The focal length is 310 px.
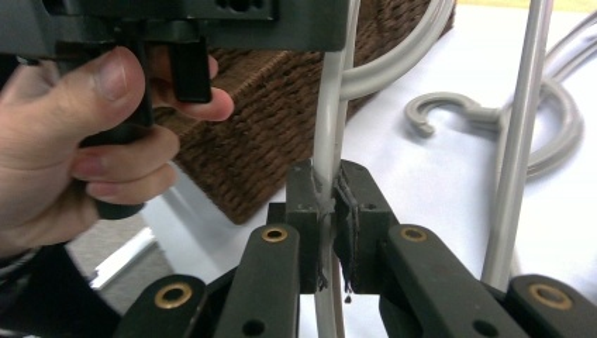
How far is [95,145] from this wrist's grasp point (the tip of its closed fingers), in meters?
0.112

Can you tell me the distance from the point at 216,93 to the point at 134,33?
0.303 ft

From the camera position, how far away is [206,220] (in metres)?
0.326

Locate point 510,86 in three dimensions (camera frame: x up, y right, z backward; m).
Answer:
(0.082, 0.214, -0.306)

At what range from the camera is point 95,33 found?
0.255ft

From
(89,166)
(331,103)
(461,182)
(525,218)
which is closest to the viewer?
(331,103)

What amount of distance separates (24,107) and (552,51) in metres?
0.425

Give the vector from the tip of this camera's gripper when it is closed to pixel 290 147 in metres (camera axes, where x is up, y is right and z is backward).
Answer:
(0.027, -0.016, -0.184)

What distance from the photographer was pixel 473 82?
324mm

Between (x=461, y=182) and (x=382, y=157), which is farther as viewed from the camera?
(x=382, y=157)

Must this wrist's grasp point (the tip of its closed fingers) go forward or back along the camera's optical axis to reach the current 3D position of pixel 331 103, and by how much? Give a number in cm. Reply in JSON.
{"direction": "back", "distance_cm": 3.3}

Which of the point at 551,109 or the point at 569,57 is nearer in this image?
the point at 551,109

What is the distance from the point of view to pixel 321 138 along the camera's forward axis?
0.081 metres

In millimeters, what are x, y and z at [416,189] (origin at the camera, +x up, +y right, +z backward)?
(-18, 105, -270)

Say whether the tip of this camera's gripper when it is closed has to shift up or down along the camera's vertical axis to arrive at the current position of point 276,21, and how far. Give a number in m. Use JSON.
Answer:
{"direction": "up", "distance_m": 0.045}

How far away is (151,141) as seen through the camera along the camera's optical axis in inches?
6.17

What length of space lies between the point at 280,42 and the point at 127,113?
0.071 meters

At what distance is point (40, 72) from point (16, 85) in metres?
0.011

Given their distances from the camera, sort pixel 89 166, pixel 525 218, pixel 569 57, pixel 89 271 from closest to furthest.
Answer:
pixel 89 166, pixel 525 218, pixel 569 57, pixel 89 271

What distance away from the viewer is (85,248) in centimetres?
134.3

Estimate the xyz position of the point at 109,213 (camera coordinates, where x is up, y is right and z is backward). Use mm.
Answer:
(-24, -101, -163)

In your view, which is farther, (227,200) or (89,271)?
(89,271)

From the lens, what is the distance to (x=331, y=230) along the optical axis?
0.085m

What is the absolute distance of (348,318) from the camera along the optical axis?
8.83 inches

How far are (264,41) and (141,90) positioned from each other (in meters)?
0.060

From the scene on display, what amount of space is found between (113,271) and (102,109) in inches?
53.29

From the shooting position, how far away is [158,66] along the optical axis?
0.541ft
